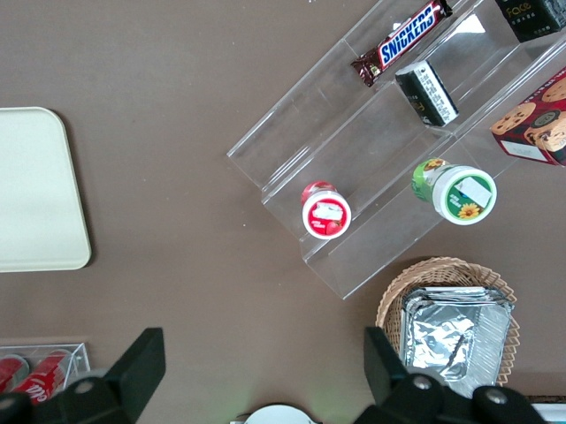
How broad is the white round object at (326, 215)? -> Probably around 5.4 cm.
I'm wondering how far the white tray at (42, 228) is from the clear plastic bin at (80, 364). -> They're about 26.4 cm apart.
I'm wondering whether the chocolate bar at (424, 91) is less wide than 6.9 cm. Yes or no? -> Yes
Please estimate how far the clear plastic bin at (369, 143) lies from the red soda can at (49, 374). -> About 63.5 cm, straight-line.
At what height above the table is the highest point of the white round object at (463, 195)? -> Its top is 23.4 cm up.
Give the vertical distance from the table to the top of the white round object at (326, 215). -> Its top is 17.1 cm up.
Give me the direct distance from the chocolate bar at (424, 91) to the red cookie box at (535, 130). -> Estimated: 11.5 cm.
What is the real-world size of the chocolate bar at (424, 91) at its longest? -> About 7.9 cm.
